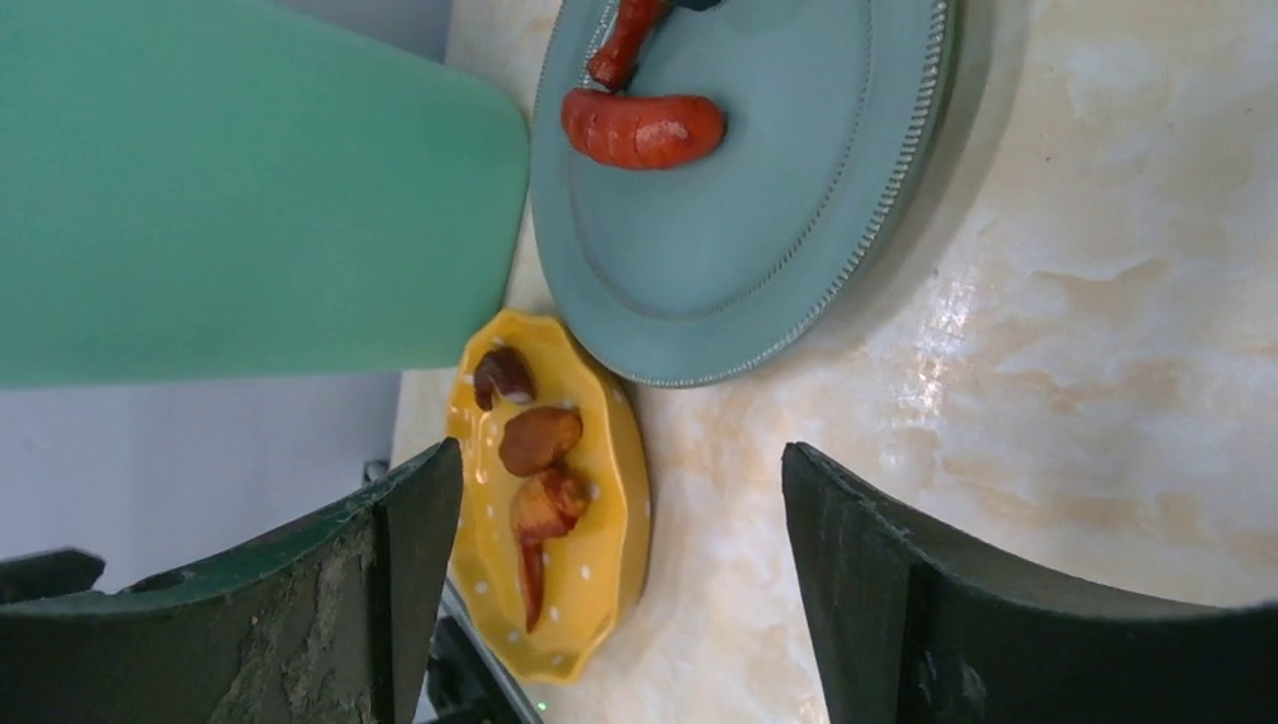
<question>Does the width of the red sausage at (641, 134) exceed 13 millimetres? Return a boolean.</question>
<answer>true</answer>
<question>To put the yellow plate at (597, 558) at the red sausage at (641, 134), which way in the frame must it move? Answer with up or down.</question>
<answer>up</answer>
